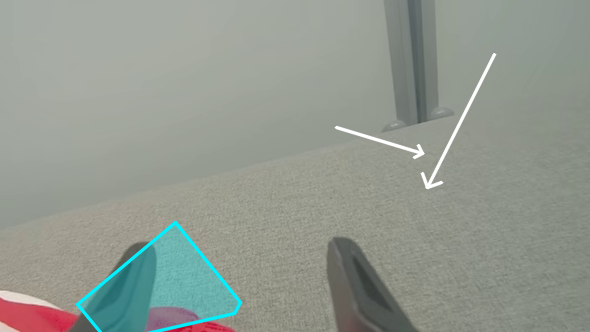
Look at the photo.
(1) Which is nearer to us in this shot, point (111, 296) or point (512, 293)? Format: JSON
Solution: {"result": "point (111, 296)"}
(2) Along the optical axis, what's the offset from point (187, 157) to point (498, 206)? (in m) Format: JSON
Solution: {"result_m": -0.400}
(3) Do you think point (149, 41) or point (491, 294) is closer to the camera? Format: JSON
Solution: {"result": "point (491, 294)"}
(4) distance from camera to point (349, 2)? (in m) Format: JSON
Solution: {"result_m": 0.594}
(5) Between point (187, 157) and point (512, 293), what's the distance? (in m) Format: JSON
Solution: {"result_m": 0.539}
